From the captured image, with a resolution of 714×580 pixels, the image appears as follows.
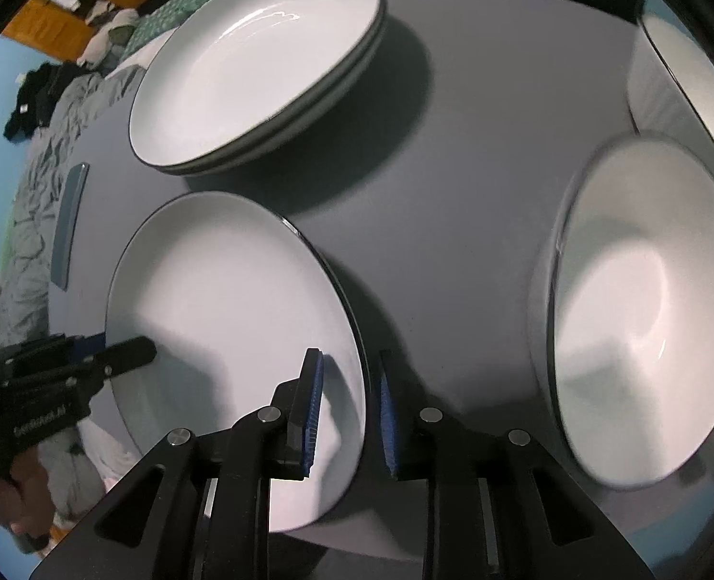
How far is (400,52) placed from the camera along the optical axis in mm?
127

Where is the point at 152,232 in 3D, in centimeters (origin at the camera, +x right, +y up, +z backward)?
(-11.5, 3.2, -13.5)

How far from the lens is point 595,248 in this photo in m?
0.103

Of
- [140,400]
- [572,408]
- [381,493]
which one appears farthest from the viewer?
[140,400]

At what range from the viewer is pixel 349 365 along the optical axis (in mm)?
118

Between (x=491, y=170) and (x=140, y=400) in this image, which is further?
(x=140, y=400)

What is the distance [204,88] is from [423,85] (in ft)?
0.484

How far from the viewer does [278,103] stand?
13.4 cm

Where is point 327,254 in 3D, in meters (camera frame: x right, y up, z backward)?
(-0.014, 0.017, -0.136)

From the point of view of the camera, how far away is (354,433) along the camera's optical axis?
112 millimetres

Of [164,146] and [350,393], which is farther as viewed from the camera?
[164,146]

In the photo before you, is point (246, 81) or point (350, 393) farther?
point (246, 81)

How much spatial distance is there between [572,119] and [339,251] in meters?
0.144

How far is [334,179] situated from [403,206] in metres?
0.037

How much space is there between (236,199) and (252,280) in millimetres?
40

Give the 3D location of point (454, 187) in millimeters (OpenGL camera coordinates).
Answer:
(44, 45, -121)

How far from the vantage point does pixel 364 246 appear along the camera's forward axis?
0.132 meters

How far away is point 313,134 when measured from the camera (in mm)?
139

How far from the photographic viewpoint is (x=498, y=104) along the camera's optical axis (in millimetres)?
114

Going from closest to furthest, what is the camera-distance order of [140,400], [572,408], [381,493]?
1. [572,408]
2. [381,493]
3. [140,400]

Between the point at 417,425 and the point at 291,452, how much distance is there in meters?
0.034

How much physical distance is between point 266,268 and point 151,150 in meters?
0.109

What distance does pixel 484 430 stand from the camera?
0.115m
